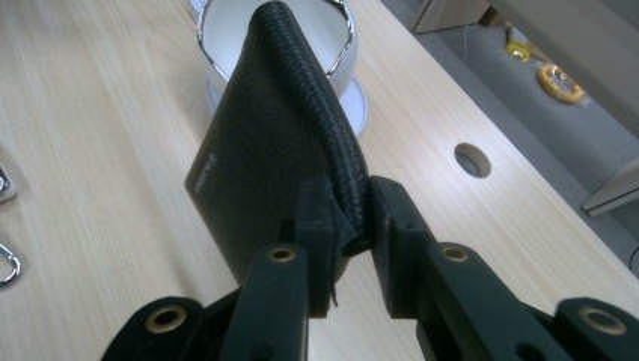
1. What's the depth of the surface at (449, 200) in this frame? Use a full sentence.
As far as I can tell, the surface at (449, 200) is 337 mm from the camera.
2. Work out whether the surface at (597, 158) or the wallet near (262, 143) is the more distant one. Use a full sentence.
Between the surface at (597, 158) and the wallet near (262, 143), the object deeper in the scene is the surface at (597, 158).
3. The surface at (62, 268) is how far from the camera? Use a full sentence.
Seen from the camera, the surface at (62, 268) lies at a depth of 210 mm.
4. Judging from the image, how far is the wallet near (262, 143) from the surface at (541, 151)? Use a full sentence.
The straight-line distance between the wallet near (262, 143) and the surface at (541, 151) is 1733 mm.
